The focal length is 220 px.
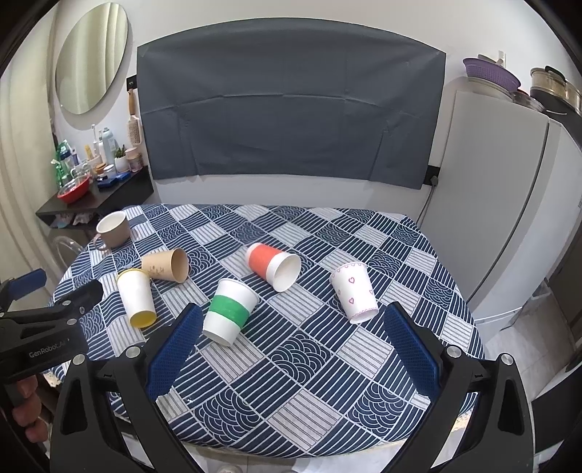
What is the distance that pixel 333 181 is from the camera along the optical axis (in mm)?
833

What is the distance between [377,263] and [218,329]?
36.2cm

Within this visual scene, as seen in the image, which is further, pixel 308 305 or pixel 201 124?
pixel 201 124

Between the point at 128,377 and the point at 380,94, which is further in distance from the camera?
the point at 380,94

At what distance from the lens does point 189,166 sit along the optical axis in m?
0.799

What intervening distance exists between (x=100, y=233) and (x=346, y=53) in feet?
2.960

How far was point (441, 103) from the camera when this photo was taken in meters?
0.582

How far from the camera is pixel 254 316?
36.6 centimetres

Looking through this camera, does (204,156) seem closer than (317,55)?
No

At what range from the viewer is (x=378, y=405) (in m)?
0.240

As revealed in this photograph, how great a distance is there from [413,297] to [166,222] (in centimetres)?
65.6

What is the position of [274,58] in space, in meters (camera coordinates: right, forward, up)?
(-0.051, 0.544, 0.599)

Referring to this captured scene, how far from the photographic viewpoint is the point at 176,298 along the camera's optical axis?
0.379m

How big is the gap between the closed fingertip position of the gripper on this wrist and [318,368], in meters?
0.230

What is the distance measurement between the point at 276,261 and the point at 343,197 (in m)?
0.588

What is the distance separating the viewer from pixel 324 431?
214mm

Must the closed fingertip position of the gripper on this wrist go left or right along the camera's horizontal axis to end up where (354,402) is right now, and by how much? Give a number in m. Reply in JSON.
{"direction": "right", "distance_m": 0.090}

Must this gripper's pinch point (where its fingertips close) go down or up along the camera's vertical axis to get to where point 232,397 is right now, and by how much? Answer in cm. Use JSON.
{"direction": "down", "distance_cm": 18.2}

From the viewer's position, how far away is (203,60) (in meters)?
0.536

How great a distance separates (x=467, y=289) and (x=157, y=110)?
131.9 cm

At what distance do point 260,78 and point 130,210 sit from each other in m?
0.624

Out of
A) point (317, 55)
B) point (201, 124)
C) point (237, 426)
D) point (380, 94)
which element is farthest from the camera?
point (201, 124)

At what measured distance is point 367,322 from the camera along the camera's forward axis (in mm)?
360

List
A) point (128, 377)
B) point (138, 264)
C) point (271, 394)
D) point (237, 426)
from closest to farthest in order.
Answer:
point (128, 377), point (237, 426), point (271, 394), point (138, 264)

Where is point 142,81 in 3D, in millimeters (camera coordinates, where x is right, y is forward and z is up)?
(-572, 552, 621)

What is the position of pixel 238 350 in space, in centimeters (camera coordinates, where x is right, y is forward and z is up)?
(-7.9, 31.2, -16.9)

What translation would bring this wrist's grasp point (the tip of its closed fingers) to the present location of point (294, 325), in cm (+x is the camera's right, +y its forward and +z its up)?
(0.7, 22.4, -10.2)
